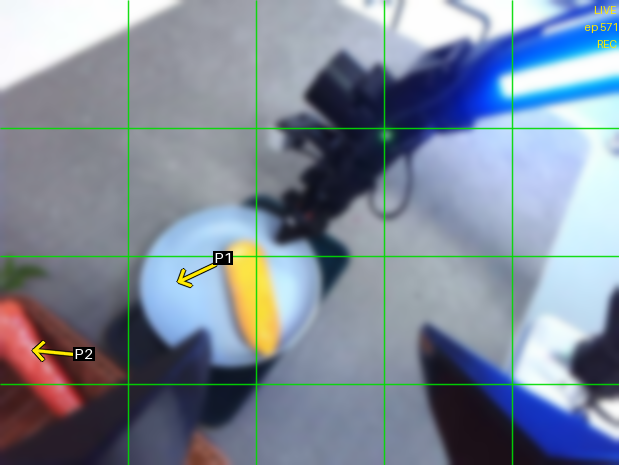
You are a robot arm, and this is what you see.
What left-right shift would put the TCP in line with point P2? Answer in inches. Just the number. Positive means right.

-10.0

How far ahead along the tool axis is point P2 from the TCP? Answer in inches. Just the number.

9.0

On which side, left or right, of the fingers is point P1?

left

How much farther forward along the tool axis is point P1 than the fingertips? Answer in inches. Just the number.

14.4

